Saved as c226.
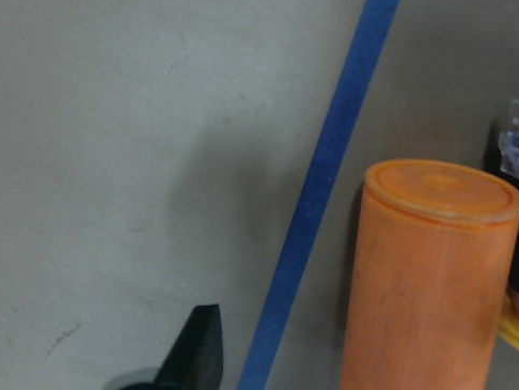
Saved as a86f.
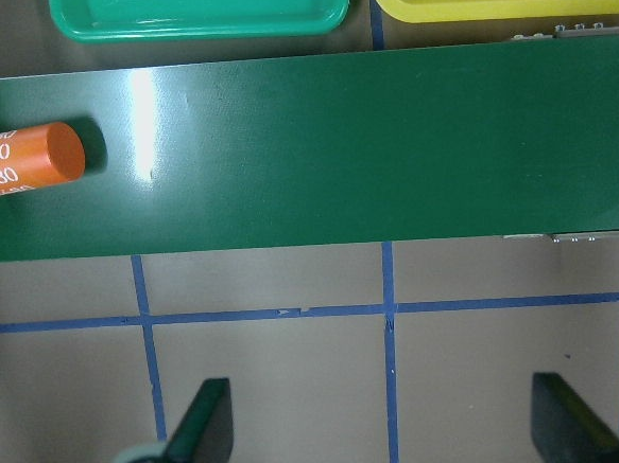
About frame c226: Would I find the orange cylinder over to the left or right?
right

